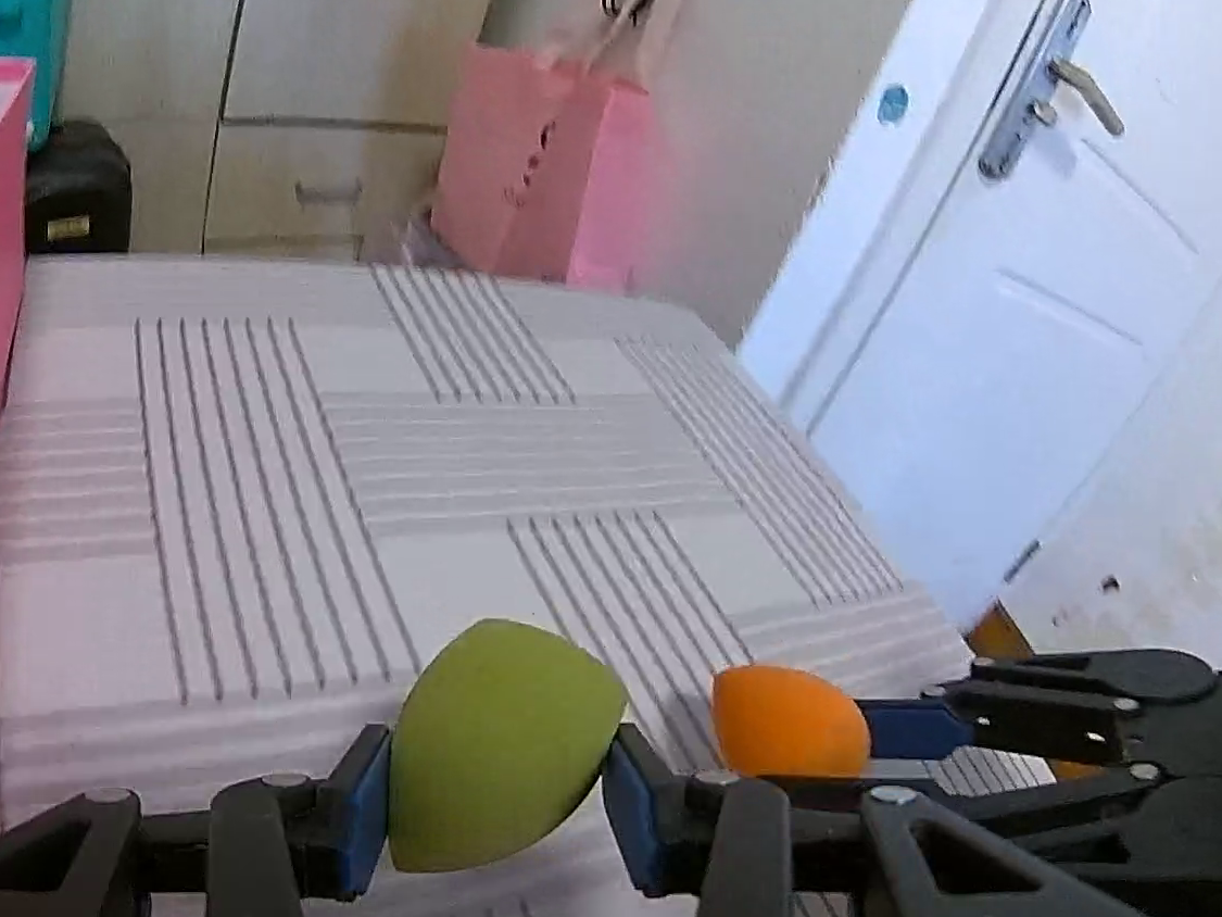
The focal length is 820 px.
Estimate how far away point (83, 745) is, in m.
0.192
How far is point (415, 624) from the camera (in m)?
0.259
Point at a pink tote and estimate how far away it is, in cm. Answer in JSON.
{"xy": [551, 164], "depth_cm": 77.9}
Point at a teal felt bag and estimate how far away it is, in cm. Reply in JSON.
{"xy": [14, 2], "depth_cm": 52.9}
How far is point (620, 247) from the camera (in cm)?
78.2
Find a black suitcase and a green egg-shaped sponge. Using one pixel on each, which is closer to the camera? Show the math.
Black suitcase: pixel (80, 174), depth ≈ 70.1 cm
Green egg-shaped sponge: pixel (509, 724), depth ≈ 14.1 cm
Compare the depths: 14.1 < 70.1
Answer: green egg-shaped sponge
